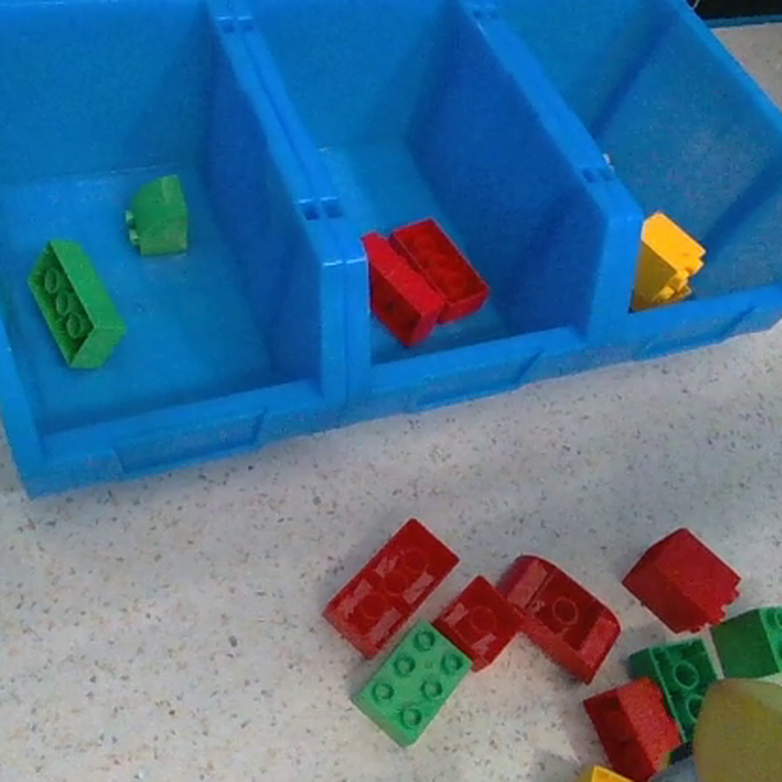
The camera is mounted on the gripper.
The tray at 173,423 is positioned to the gripper's left.
The approach depth from the fingertips to the tray is about 23.1 centimeters.
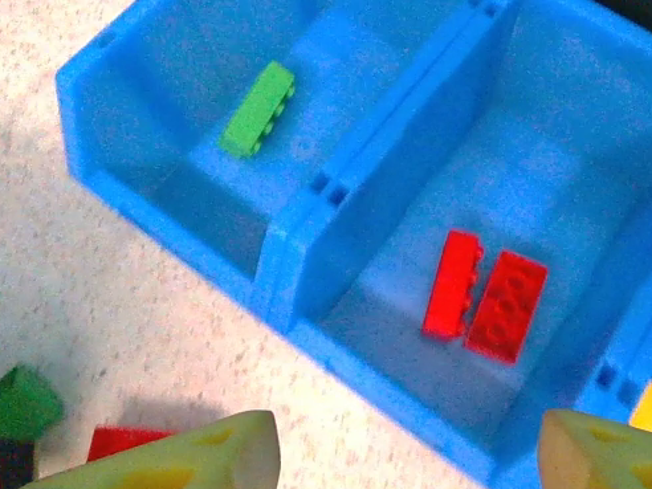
The blue tray at 373,153 is positioned to the gripper's left.
The approach depth from the fingertips to the blue tray at 373,153 is about 17.4 centimeters.
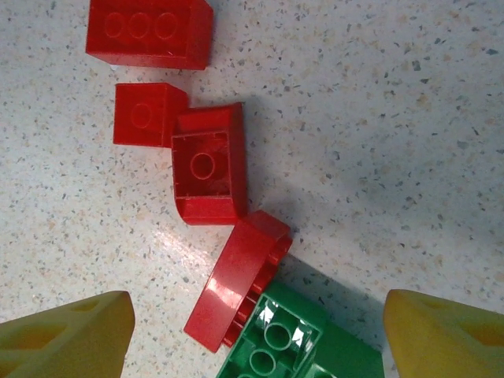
The small red square brick at 146,113 is positioned to the gripper's left.
The approach depth from the fingertips to the long red brick at 150,31 is about 10.4 centimeters.
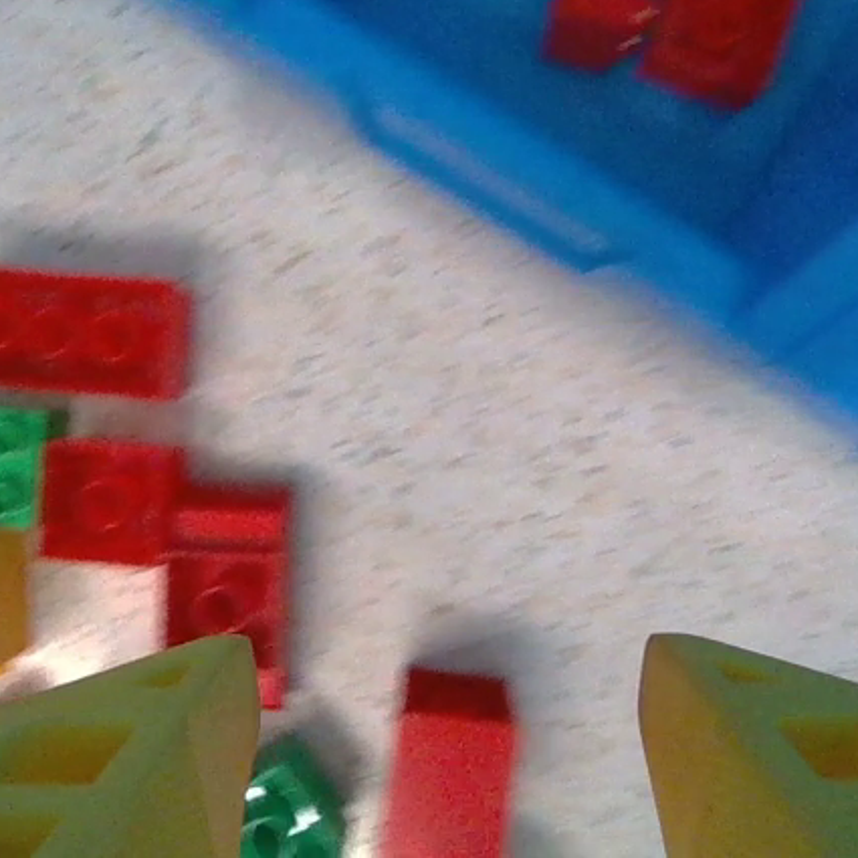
The approach depth from the fingertips to the loose red brick is about 6.5 centimeters.
